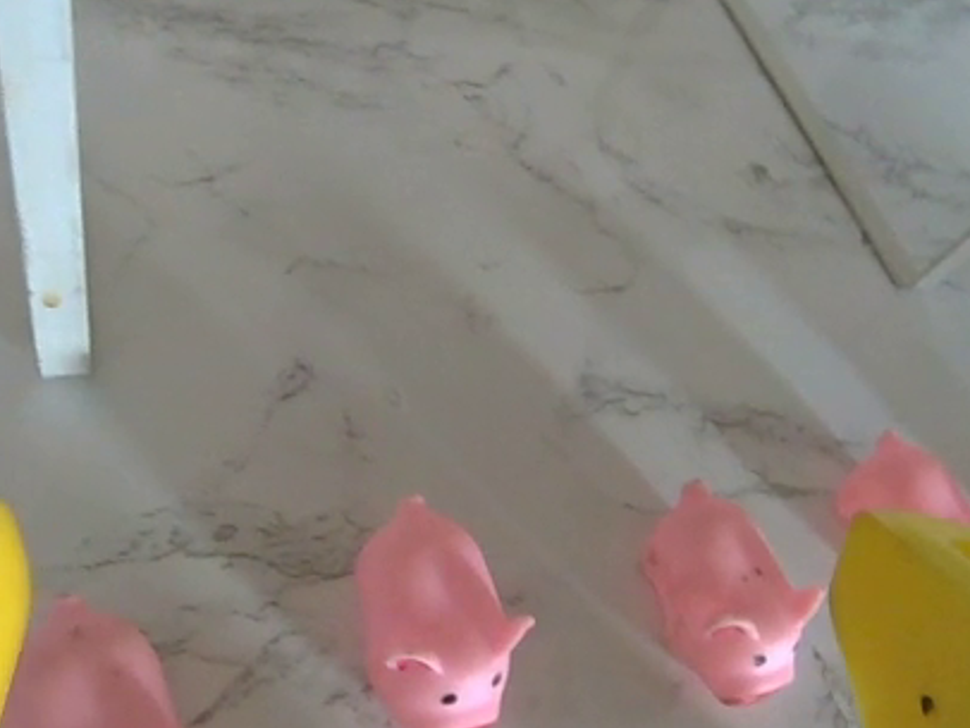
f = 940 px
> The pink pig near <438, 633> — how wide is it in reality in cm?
3.1 cm.
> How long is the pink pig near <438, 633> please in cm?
4.5 cm.
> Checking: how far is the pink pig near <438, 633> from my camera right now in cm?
19.0 cm.
